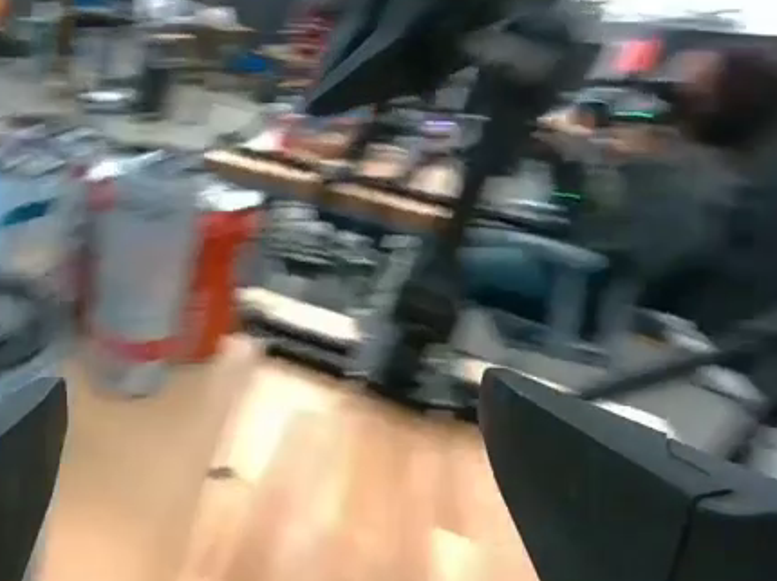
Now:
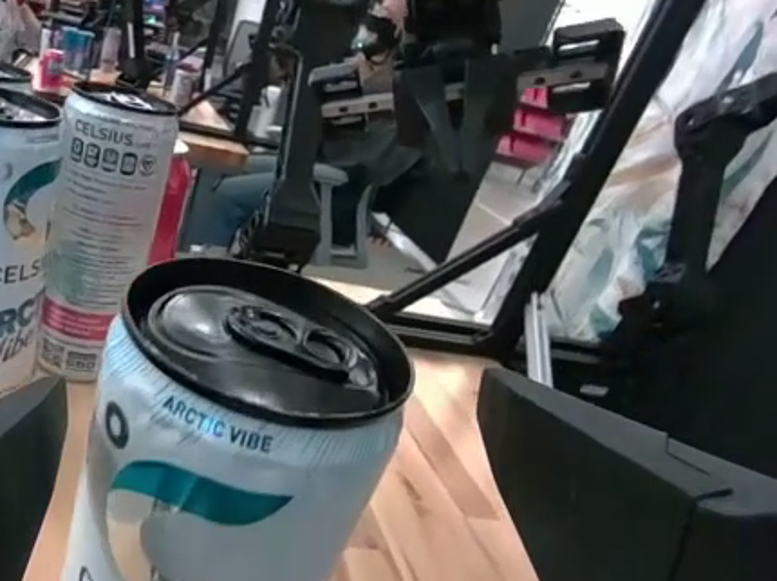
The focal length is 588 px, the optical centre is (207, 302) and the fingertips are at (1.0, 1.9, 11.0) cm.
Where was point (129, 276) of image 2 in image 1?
[153, 311]
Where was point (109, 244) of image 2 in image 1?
[135, 281]
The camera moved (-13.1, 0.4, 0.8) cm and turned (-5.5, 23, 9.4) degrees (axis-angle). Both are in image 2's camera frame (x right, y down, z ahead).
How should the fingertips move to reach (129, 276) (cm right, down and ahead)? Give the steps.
Same point in image 1: (153, 311)
Lens distortion: small
With the camera's turn undone = (153, 311) rotated by (5.5, -23, -9.4) degrees = (-111, 283)
Parallax in x = -111 - 129 = -240 px
Pixels from centre = -111 - 207 = -318 px
Depth = (focal length * move right - pixels from centre * move ahead) / parallax = (588 * (-13.1) - (-318) * 0.8) / (-240) = (-7702.8 - (-254.4)) / (-240) = -7448.4 / (-240) = 31.0 cm
Right of the camera = (x - centre x) * depth / focal length = (129 - 207) * 31.0 / 588 = -4.1 cm
Down from the camera = (y - centre y) * depth / focal length = (276 - 302) * 31.0 / 588 = -1.4 cm
Offset = (right, down, depth) - fingertips = (-4.1, -1.4, 31.0) - (1.0, 1.9, 11.0) = (-5.1, -3.3, 20.0) cm
Would the fingertips close on that exact spot? no
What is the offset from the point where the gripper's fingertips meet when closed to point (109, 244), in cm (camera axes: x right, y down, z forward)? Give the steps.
Same point in image 1: (135, 281)
Lens distortion: small
With the camera's turn undone = (135, 281) rotated by (5.5, -23, -9.4) degrees = (-141, 252)
Parallax in x = -141 - 109 = -250 px
Pixels from centre = -141 - 207 = -348 px
Depth = (focal length * move right - pixels from centre * move ahead) / parallax = (588 * (-13.1) - (-348) * 0.8) / (-250) = (-7702.8 - (-278.4)) / (-250) = -7424.4 / (-250) = 29.7 cm
Right of the camera = (x - centre x) * depth / focal length = (109 - 207) * 29.7 / 588 = -5.0 cm
Down from the camera = (y - centre y) * depth / focal length = (244 - 302) * 29.7 / 588 = -2.9 cm
Offset = (right, down, depth) - fingertips = (-5.0, -2.9, 29.7) - (1.0, 1.9, 11.0) = (-6.0, -4.8, 18.7) cm
Would the fingertips close on that exact spot? no
